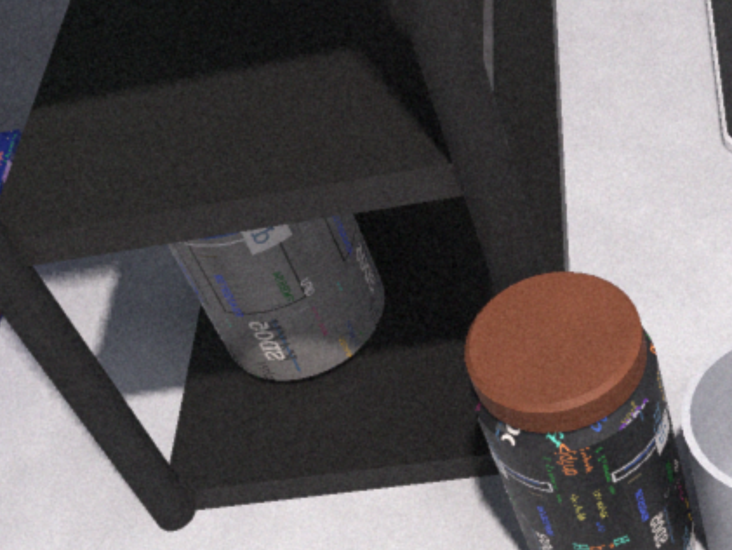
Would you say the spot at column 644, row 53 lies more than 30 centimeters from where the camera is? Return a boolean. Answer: True
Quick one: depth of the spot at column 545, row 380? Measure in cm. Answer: 43.6 centimeters
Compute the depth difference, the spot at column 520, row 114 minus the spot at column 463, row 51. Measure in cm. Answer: 30.3 centimeters
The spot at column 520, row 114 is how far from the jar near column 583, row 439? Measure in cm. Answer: 30.2 centimeters
